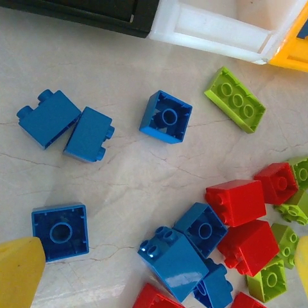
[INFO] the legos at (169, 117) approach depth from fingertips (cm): 12.6
